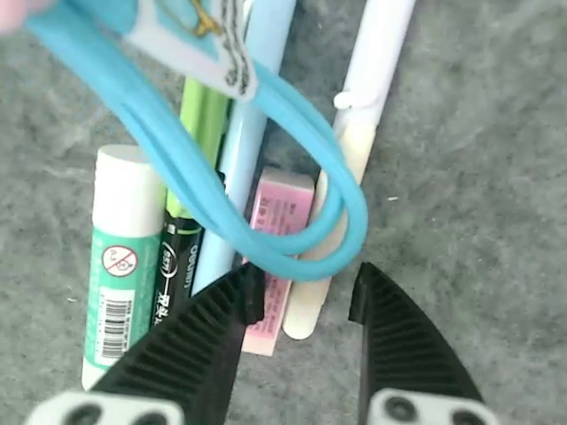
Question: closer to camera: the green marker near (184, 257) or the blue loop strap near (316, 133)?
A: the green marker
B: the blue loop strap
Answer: B

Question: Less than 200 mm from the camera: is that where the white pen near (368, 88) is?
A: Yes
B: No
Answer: A

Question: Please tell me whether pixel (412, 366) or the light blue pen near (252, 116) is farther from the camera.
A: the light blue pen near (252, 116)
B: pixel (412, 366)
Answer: A

